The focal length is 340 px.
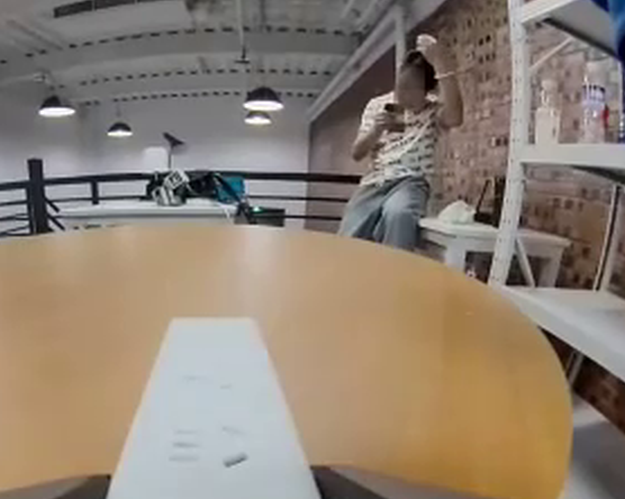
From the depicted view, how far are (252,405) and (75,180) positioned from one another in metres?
3.179

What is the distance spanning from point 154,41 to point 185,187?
3075mm

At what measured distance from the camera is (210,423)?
9.4cm

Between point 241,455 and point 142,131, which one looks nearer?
point 241,455

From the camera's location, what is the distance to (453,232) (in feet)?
3.973

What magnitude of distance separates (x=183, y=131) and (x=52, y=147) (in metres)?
1.992

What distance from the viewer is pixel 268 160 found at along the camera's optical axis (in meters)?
5.012

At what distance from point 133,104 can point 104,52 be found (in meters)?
1.271

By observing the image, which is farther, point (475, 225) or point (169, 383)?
point (475, 225)

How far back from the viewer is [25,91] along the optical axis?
347.9 cm

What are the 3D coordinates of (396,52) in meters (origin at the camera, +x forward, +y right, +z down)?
(3.098, 0.835, -1.779)

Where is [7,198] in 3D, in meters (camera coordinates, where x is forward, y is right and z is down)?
(2.715, -3.175, -0.706)

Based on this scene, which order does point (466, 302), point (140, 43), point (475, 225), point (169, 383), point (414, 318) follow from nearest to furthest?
point (169, 383) < point (414, 318) < point (466, 302) < point (475, 225) < point (140, 43)

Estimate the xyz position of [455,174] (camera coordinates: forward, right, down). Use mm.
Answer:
(2524, 1021, -540)

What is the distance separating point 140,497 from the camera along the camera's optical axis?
2.38 inches

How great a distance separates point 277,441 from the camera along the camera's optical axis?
0.305 ft

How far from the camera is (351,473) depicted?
0.081 metres

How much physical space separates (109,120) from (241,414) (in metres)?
5.573

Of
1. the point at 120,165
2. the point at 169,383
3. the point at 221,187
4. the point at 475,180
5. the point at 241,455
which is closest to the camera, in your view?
the point at 241,455

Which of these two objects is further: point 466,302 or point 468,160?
point 468,160

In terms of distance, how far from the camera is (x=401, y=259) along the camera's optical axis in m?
0.642

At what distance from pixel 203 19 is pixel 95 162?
2.723 m

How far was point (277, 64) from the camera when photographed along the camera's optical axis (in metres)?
4.366
